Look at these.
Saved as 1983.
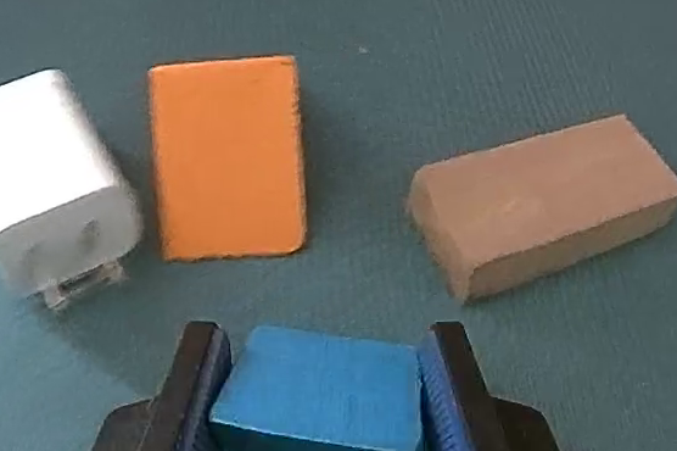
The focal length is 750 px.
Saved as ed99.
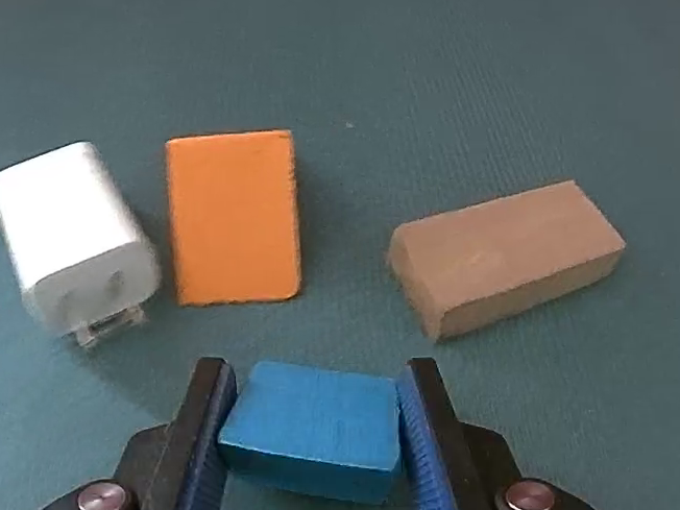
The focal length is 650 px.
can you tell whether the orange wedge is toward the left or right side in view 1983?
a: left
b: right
a

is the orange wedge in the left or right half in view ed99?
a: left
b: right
a

